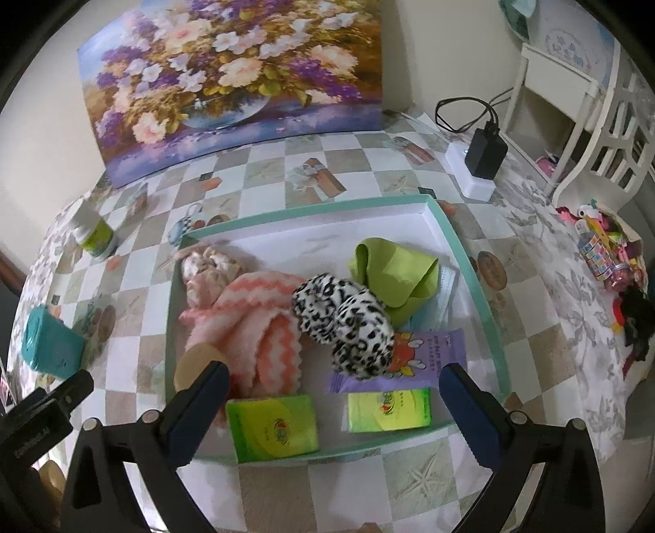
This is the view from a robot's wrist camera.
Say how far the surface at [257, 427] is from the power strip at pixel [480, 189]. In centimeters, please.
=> 38.4
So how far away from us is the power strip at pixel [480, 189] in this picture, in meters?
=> 0.295
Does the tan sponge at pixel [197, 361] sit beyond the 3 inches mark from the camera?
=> Yes.
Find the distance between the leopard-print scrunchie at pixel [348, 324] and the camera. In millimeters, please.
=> 138
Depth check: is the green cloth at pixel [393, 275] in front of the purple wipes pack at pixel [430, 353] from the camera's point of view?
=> No.
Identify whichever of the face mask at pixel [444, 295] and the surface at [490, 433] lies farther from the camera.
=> face mask at pixel [444, 295]
